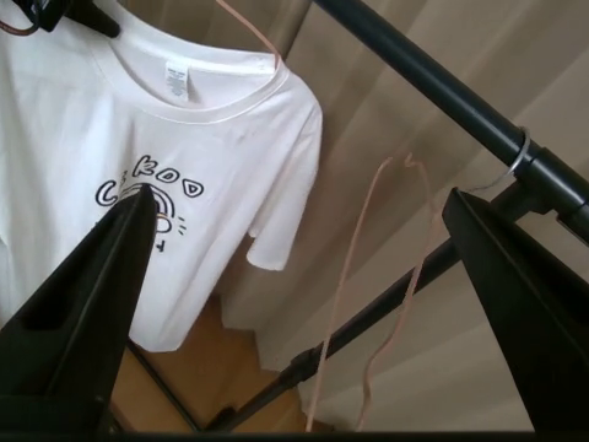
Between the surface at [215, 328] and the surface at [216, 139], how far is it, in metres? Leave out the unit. 1.031
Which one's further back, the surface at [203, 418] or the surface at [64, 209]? surface at [203, 418]
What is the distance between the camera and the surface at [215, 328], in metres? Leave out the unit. 1.496
